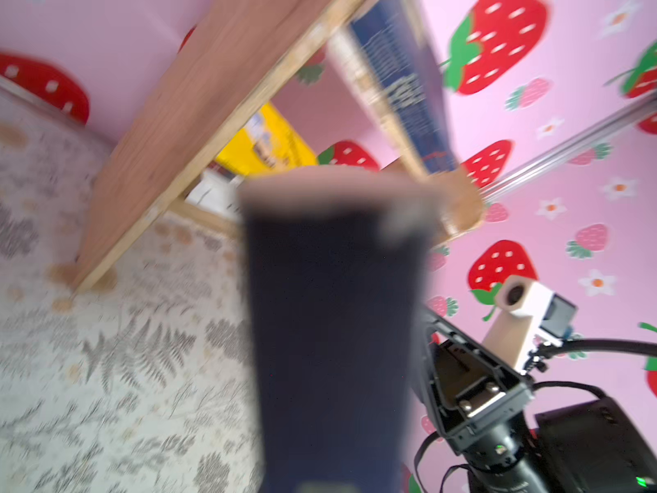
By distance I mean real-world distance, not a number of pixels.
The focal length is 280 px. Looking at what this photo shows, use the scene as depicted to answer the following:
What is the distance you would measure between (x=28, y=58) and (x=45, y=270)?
306 mm

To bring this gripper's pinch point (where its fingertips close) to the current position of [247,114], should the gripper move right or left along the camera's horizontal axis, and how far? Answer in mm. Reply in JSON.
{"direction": "left", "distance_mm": 58}

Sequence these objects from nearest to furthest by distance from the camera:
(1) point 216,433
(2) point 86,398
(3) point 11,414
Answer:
(3) point 11,414 < (2) point 86,398 < (1) point 216,433

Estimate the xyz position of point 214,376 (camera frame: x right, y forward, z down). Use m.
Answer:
(-0.197, 0.455, 0.208)

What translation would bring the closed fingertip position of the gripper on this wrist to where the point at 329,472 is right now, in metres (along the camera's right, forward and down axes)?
(0.005, -0.030, -0.006)

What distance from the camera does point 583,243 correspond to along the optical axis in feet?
2.35

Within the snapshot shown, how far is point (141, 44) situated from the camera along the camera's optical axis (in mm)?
422

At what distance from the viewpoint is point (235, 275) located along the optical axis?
60.3 centimetres

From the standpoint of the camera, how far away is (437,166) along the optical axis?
0.995 ft

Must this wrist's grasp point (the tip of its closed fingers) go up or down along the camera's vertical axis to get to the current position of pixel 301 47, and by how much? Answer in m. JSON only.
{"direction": "up", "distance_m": 0.177}

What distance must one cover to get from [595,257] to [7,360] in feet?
3.53

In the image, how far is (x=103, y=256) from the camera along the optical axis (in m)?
0.30

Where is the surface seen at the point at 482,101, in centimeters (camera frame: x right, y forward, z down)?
(34.1, 64.4, -29.9)

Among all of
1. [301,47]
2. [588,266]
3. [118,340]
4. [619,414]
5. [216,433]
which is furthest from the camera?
[588,266]

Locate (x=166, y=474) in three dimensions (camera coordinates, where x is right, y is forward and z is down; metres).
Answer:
(-0.214, 0.340, 0.281)

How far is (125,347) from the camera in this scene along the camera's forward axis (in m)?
0.37

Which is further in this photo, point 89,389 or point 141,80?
point 141,80

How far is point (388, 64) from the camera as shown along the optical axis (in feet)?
0.67

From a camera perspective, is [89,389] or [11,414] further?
[89,389]

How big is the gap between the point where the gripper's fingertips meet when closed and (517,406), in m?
0.17

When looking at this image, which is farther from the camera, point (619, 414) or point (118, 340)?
point (118, 340)

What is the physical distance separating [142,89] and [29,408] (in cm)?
45.5

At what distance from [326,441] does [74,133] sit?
2.009 feet

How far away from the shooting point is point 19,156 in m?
0.37

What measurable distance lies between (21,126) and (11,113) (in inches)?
0.81

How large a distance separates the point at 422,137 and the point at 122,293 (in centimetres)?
44.7

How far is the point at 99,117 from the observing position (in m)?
0.48
